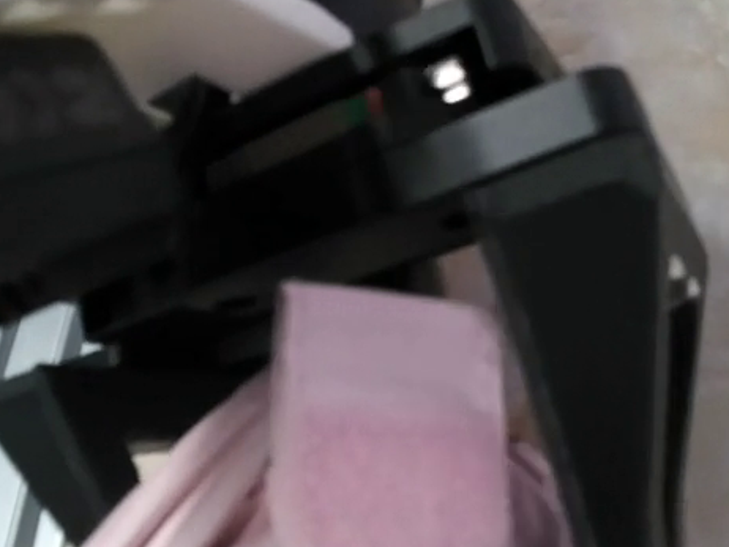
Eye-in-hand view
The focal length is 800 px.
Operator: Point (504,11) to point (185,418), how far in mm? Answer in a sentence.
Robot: The distance from point (504,11) to point (185,418) is 95 mm.
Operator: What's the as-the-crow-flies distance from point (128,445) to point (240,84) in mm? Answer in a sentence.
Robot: A string stretched from point (128,445) to point (240,84) would measure 67 mm.
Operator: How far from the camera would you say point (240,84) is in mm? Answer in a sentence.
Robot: The depth of point (240,84) is 114 mm.
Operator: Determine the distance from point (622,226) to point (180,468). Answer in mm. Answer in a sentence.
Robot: The real-world distance between point (622,226) and point (180,468) is approximately 64 mm.
